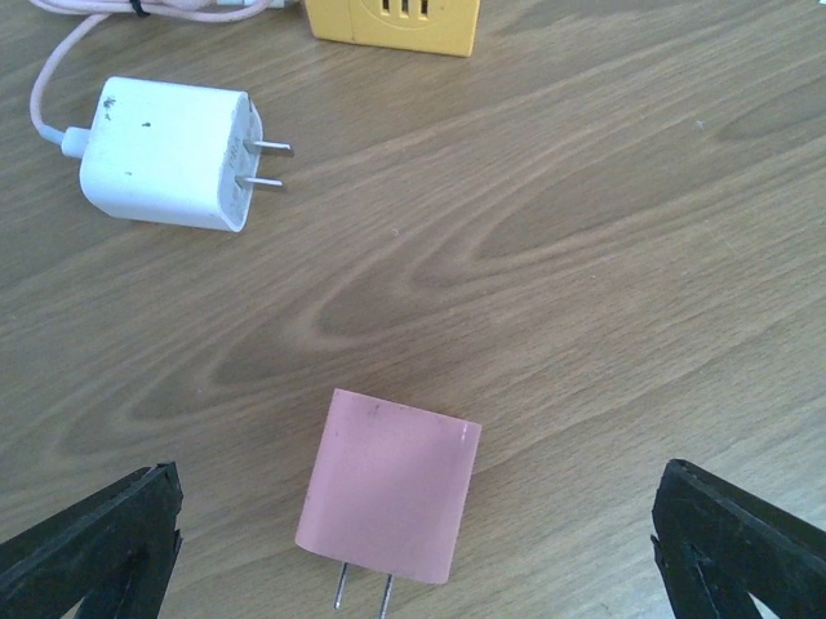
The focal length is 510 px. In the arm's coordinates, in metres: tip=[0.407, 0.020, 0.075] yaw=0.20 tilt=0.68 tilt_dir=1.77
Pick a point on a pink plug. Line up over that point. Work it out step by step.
Pink plug: at (394, 463)
Spot straight below the gripper: (415, 480)
Gap right in the picture ≈ -0.005 m
Gap up in the picture ≈ 0.004 m
Picture right, in the arm's axes = (cos(yaw), sin(yaw)) = (cos(0.20), sin(0.20)) = (0.980, 0.199)
Picture up, in the arm's axes = (-sin(yaw), cos(yaw)) = (-0.199, 0.980)
Move = gap right × picture right + gap up × picture up = -0.005 × (0.980, 0.199) + 0.004 × (-0.199, 0.980) = (-0.006, 0.003) m
Target = tip + move = (0.407, 0.020) + (-0.006, 0.003) = (0.401, 0.023) m
Length of the move = √((-0.006)² + 0.003²) = 0.007 m
Already lined up (within 0.02 m)? 0.007 < 0.02, so yes
